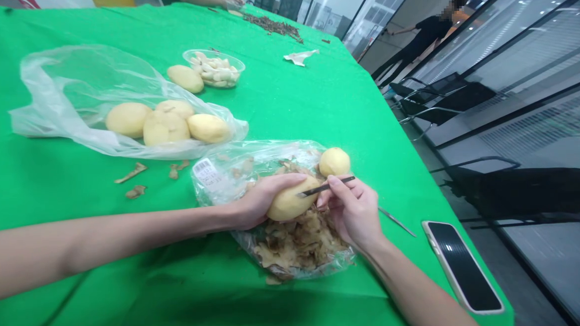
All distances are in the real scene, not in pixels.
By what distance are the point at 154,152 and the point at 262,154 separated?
0.487 ft

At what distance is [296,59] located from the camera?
72.9 centimetres

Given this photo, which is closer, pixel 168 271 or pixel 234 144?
pixel 168 271

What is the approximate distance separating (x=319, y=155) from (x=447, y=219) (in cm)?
32.2

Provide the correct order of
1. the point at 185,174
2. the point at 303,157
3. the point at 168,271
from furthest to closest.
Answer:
the point at 303,157
the point at 185,174
the point at 168,271

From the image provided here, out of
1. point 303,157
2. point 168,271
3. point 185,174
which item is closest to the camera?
point 168,271

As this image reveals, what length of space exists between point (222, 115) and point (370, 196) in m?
0.285

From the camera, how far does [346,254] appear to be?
22.5cm

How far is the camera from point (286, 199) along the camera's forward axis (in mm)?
178

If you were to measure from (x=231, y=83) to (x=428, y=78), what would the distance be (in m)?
5.730

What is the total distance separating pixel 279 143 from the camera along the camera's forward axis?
1.004 ft

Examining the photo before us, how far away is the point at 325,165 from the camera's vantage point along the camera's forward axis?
28.0cm

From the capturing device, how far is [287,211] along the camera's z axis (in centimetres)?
18.0

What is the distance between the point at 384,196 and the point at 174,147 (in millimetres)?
389

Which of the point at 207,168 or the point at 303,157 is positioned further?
the point at 303,157

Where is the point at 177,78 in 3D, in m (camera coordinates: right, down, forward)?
(-0.242, -0.242, 0.322)

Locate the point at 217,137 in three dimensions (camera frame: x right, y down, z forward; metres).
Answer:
(-0.123, -0.059, 0.260)

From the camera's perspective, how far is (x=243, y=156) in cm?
25.6

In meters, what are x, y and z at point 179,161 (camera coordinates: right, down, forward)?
(-0.174, -0.004, 0.243)

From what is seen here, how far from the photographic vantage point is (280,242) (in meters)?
0.207

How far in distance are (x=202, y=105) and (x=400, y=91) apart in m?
3.045

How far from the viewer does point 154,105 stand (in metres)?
0.256
